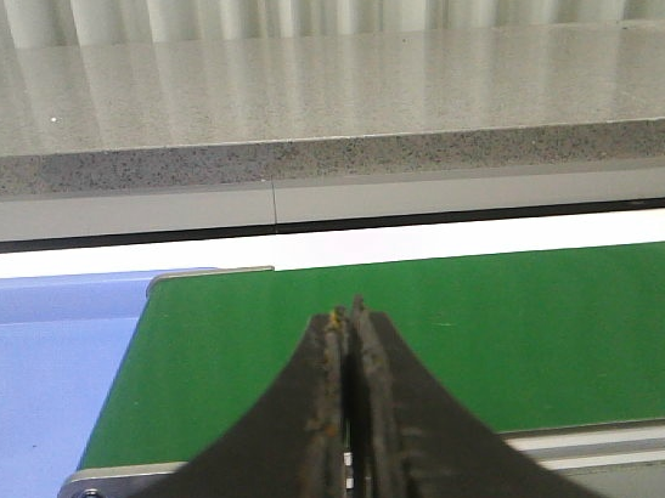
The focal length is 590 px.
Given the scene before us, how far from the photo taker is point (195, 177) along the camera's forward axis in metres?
0.56

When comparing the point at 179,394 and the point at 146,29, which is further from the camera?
the point at 146,29

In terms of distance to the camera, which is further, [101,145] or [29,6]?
[29,6]

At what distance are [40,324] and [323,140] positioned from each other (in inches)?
10.85

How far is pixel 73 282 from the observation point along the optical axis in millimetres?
461

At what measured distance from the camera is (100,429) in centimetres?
27.8

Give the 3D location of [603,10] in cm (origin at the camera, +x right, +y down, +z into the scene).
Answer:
(49.1, -43.3, 105.7)

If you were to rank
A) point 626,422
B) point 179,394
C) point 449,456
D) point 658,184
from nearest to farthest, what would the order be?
point 449,456 → point 626,422 → point 179,394 → point 658,184

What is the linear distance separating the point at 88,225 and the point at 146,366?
313 millimetres

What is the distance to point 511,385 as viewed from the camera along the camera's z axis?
28.6 cm

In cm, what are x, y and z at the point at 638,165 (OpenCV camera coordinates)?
(30.1, -8.2, 58.1)

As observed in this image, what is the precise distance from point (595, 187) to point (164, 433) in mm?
485

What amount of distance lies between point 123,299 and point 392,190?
26.6 cm

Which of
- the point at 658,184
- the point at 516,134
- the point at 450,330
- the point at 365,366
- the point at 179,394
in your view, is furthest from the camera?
the point at 658,184

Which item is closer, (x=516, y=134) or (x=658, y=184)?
(x=516, y=134)

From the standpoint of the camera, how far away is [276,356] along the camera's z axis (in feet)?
1.04

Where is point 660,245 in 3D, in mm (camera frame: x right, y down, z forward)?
(213, -2, 387)

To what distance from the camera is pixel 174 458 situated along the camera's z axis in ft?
0.85

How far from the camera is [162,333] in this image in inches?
13.30

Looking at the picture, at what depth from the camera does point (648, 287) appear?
348 mm

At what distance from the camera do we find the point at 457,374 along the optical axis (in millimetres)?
296

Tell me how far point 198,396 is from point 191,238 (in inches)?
12.83

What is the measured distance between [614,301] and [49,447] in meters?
0.34
